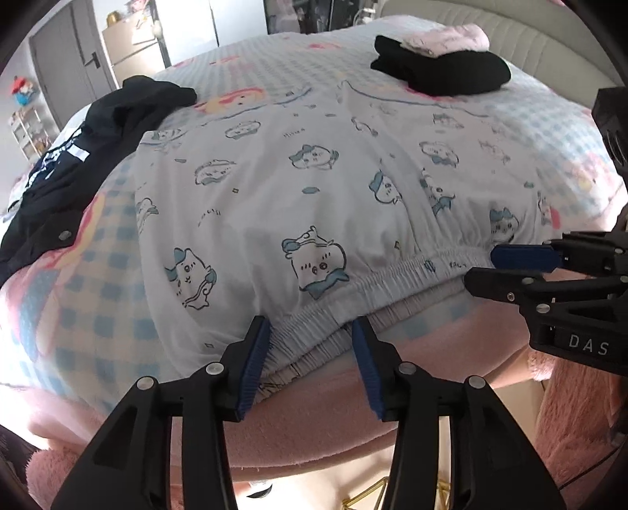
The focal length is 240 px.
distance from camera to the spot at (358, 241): 13 cm
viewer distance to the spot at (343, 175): 16 cm
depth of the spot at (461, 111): 26 cm
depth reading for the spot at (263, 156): 19 cm
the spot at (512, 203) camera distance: 15 cm
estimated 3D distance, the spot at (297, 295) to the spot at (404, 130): 21 cm
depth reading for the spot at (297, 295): 12 cm
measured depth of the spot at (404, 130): 21 cm
